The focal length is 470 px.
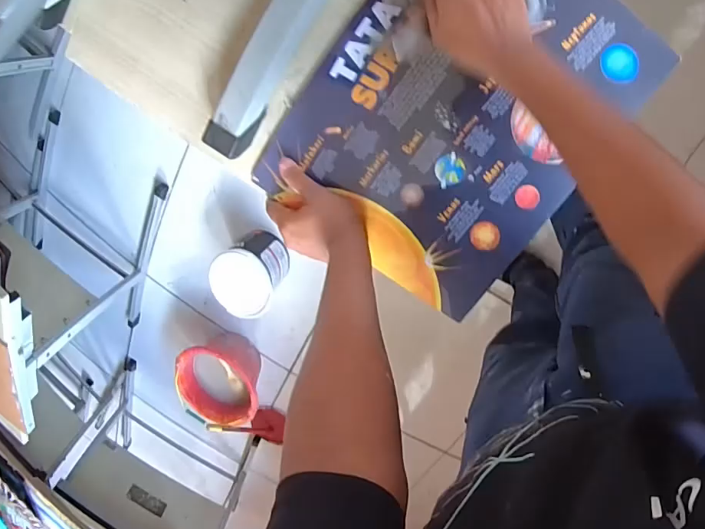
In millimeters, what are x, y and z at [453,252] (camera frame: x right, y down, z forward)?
(114, -14, 525)

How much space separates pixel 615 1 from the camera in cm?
36.8

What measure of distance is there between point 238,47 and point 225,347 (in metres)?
1.072

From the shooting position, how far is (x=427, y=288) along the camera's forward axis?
1.768 ft

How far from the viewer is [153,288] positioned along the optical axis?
1.515m

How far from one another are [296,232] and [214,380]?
1068 mm

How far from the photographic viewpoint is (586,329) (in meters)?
0.549

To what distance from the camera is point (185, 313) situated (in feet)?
4.929

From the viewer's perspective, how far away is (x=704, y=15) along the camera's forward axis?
6.292ft

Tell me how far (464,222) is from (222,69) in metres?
0.336

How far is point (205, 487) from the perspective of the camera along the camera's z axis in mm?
1767

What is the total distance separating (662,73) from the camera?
0.383 metres

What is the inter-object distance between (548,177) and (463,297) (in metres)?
0.168

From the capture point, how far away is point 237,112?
47.1 centimetres

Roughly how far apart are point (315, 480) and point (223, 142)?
1.137ft

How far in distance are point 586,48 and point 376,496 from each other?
1.474 feet

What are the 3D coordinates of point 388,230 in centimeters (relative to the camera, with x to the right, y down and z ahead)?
(4.0, -3.7, 52.5)

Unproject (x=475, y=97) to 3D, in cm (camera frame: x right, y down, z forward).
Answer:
(11.9, -17.2, 45.0)
